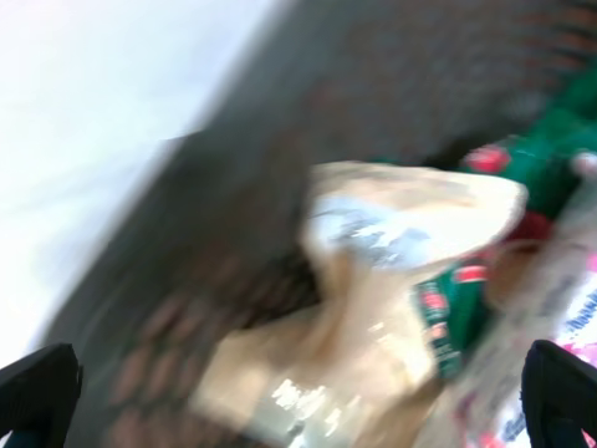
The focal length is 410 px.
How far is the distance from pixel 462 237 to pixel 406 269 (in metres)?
0.035

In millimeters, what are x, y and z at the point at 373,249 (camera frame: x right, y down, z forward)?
(42, 14, 231)

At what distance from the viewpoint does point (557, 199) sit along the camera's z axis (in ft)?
0.883

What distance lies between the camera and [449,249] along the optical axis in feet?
0.759

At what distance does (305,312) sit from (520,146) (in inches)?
7.07

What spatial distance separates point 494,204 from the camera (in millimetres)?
232

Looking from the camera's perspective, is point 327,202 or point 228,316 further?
point 228,316

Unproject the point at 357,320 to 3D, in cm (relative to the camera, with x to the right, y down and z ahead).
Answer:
(3.4, 5.7, 24.2)

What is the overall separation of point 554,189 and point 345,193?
140 mm

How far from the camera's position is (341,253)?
23.5 cm

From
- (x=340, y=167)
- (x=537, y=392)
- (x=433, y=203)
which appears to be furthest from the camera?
(x=340, y=167)

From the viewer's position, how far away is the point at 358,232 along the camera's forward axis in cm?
23.2

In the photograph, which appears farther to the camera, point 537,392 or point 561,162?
point 561,162

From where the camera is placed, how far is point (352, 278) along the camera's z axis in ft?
0.779

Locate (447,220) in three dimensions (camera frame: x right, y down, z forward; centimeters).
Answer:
(8.1, -0.2, 22.8)

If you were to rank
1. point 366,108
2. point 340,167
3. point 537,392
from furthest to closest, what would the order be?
point 366,108 > point 340,167 > point 537,392

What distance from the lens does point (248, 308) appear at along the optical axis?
0.268 meters

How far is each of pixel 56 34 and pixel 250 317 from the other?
0.688 ft

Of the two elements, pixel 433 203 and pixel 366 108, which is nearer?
pixel 433 203

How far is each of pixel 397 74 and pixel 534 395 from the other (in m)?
0.236

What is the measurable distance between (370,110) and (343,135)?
2.6cm

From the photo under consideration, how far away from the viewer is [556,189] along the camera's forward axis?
0.269 meters

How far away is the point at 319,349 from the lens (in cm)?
24.9
